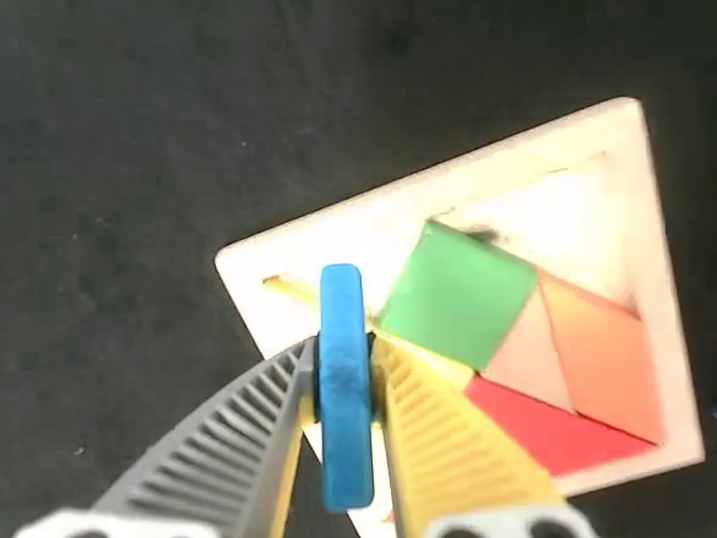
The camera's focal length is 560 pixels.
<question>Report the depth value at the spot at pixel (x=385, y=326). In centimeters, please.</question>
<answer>16.8 centimeters</answer>
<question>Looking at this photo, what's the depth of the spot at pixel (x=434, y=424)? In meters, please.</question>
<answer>0.101 meters</answer>
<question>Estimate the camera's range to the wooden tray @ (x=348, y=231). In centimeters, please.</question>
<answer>15.7 centimeters</answer>
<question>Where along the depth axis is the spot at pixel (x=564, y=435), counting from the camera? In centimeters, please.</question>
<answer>18.4 centimeters</answer>
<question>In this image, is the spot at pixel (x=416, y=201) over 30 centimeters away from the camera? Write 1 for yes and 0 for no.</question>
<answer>0</answer>
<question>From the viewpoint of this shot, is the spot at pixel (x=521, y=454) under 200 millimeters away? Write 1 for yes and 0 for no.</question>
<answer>1</answer>
